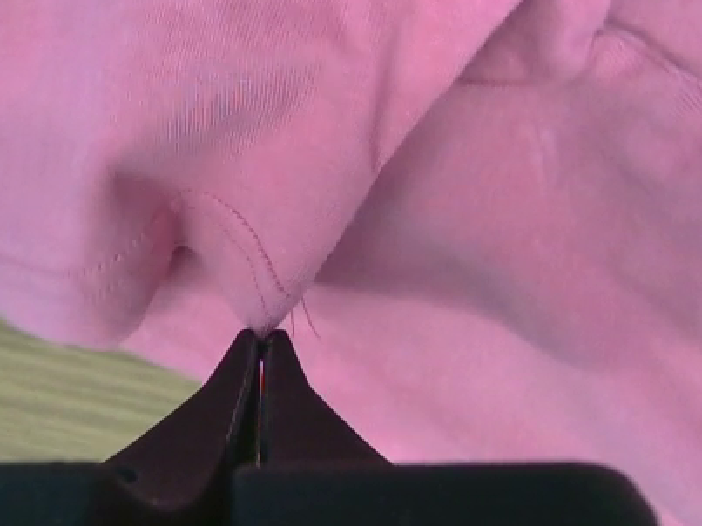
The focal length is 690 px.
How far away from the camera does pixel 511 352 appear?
169mm

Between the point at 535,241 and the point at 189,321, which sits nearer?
the point at 535,241

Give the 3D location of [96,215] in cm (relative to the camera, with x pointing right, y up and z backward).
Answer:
(-5.6, 1.1, -14.6)

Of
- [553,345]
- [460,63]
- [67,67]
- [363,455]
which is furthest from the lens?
[553,345]

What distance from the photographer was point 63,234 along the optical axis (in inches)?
6.10

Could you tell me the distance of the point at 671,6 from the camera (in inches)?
4.71

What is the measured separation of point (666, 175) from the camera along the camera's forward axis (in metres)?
0.13

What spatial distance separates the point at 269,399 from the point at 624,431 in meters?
0.10

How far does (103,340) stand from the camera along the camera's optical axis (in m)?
0.18

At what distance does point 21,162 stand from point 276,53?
78mm

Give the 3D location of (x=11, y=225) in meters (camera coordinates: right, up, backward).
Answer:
(-0.086, 0.009, -0.166)

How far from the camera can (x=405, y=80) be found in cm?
12.4

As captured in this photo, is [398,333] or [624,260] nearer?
[624,260]

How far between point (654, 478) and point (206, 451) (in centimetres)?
13.2

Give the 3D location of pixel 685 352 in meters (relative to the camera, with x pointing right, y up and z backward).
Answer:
(0.073, -0.020, -0.157)

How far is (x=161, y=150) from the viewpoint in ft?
0.44

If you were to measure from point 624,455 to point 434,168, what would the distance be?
8.8 centimetres

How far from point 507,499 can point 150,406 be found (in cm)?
20.2

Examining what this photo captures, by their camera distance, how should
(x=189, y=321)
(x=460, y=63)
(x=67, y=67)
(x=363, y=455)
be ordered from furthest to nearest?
(x=189, y=321)
(x=67, y=67)
(x=460, y=63)
(x=363, y=455)

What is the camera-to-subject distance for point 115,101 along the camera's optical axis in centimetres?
12.8

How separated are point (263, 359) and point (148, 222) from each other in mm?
45

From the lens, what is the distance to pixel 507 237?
0.15 m
